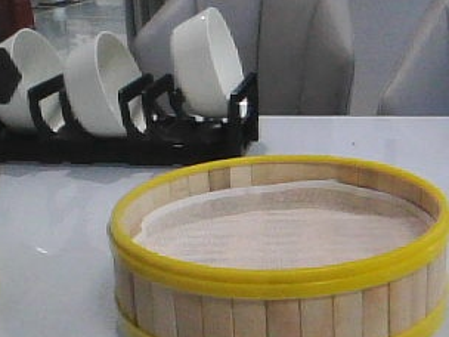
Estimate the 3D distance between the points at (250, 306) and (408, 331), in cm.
9.6
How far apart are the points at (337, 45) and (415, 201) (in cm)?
99.0
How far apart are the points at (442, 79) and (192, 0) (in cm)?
74.7
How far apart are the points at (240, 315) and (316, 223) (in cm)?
17.3
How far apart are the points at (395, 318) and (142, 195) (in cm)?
21.1
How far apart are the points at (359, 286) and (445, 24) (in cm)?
80.5
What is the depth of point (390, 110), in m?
1.02
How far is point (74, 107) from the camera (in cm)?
74.2
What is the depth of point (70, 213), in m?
0.66
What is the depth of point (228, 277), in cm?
38.2
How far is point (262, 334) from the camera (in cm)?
38.9
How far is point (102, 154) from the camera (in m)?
0.77
